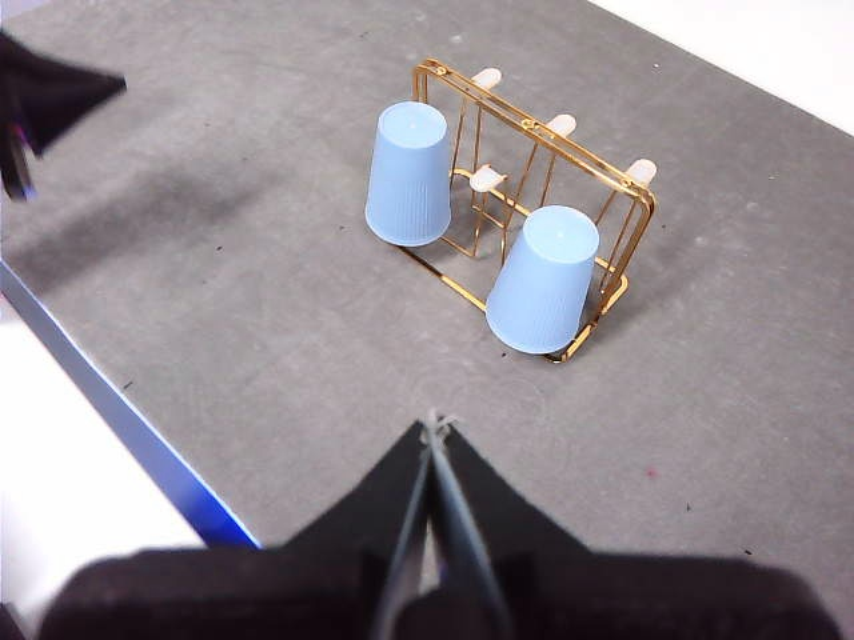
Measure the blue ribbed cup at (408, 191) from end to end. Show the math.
Real size ≈ 12.9 cm
Endpoints: (408, 102), (408, 246)
Apparent size = 246 - 102 = 144 px
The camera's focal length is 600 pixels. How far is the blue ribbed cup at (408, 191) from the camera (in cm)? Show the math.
Depth = focal length × real size / apparent size = 600 × 12.9 / 144 = 53.8 cm
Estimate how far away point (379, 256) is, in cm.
59.9
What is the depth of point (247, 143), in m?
0.669
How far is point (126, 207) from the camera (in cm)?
61.3
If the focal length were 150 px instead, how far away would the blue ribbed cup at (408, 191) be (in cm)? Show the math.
Depth = focal length × real size / apparent size = 150 × 12.9 / 144 = 13.4 cm
